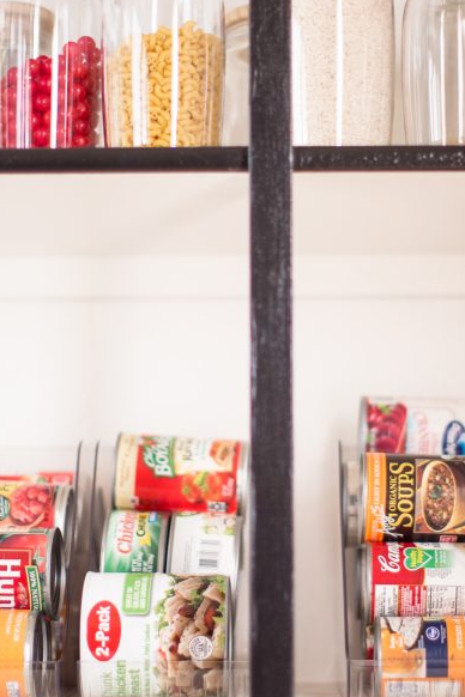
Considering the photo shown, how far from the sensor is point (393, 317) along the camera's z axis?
1.25 metres

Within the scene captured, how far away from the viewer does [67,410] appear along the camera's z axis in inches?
49.8

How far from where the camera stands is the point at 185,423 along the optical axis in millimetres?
1253

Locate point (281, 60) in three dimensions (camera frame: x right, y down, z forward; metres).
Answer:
(0.04, -0.24, 0.86)

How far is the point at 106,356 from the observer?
4.15 ft

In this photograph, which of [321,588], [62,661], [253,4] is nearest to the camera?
[253,4]

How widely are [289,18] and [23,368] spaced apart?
0.58 meters

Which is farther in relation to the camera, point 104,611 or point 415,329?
point 415,329

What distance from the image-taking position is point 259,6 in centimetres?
87

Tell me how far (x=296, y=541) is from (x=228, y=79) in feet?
1.74

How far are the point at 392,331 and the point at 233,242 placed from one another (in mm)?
229

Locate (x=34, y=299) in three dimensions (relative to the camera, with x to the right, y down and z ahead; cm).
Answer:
(-23, -6, 127)

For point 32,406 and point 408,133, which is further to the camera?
point 32,406

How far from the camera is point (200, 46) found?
1002 mm

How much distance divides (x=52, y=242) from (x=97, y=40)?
234 millimetres

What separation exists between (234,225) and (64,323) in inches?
11.6

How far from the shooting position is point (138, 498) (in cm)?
107

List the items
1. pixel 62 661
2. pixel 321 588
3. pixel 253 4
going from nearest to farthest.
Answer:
1. pixel 253 4
2. pixel 62 661
3. pixel 321 588

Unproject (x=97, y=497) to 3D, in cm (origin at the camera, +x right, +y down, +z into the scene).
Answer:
(-14, 16, 115)

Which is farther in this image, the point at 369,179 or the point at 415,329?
the point at 415,329

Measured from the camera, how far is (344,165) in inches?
34.6

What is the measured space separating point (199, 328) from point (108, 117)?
0.33 m

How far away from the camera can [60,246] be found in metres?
1.21
